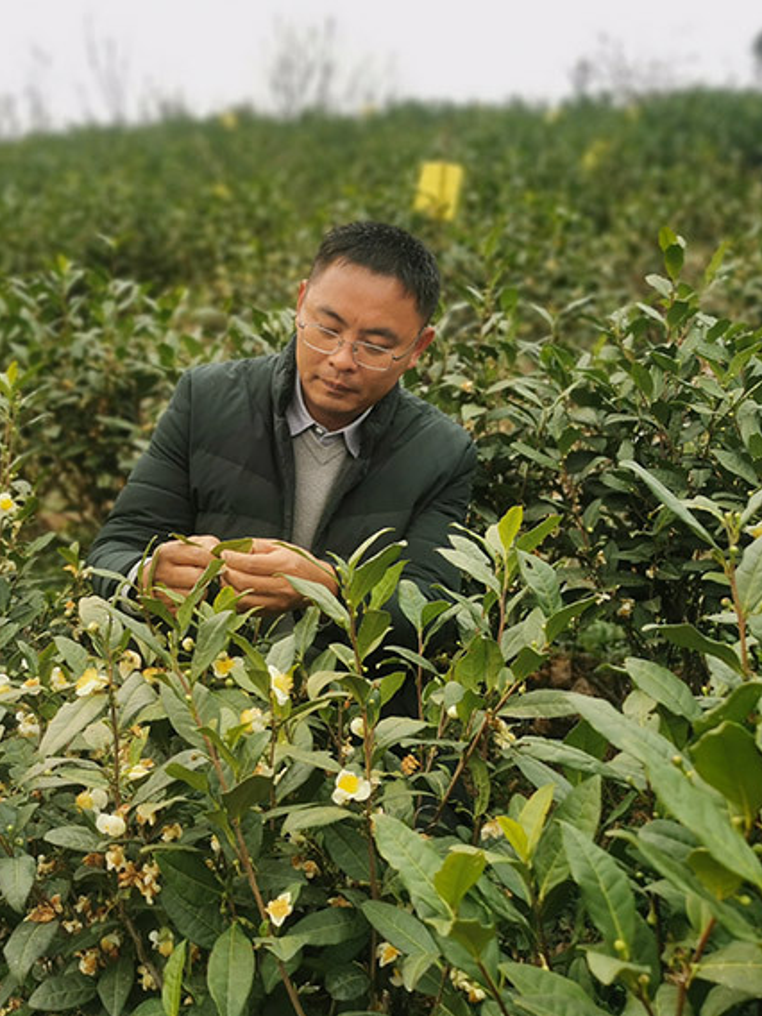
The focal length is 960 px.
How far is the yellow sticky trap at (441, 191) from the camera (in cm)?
543.4
